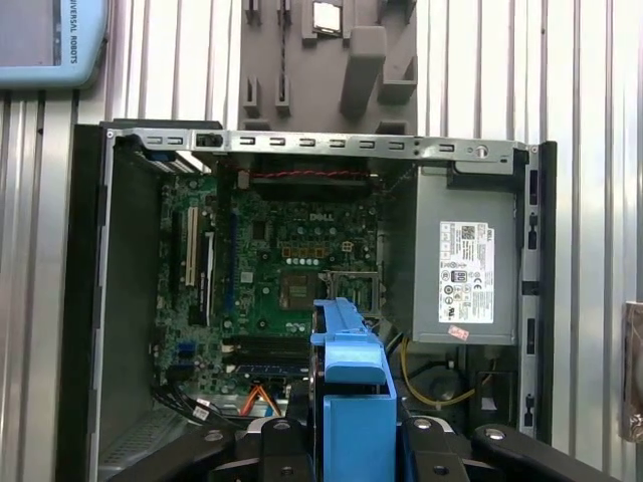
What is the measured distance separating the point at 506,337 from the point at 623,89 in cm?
38.6

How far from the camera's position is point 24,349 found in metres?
0.459

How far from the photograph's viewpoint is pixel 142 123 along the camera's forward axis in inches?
12.65

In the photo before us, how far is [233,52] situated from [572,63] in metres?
0.410

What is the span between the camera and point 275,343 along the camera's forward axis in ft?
1.435

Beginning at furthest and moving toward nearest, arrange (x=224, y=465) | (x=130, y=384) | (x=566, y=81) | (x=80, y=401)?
1. (x=566, y=81)
2. (x=130, y=384)
3. (x=80, y=401)
4. (x=224, y=465)

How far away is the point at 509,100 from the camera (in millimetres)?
477

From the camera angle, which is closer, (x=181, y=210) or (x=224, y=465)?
(x=224, y=465)

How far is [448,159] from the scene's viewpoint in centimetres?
29.7

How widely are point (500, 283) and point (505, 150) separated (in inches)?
3.98

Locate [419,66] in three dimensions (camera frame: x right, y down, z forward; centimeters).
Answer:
(12.1, -21.6, 47.8)

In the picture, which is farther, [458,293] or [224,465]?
[458,293]

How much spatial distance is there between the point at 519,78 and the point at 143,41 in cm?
45.7

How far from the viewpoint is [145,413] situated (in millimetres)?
419

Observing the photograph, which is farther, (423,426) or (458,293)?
(458,293)

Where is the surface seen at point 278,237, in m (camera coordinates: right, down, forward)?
(-0.045, -0.009, 0.447)

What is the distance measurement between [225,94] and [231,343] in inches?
11.38

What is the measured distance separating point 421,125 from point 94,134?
0.345m

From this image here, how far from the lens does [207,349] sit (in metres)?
0.441

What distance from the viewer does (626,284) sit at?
1.537ft

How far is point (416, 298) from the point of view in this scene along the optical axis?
0.305 meters

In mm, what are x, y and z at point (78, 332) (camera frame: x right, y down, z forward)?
(-174, 63, 286)

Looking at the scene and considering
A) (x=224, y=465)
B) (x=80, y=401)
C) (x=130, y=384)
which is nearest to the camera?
(x=224, y=465)
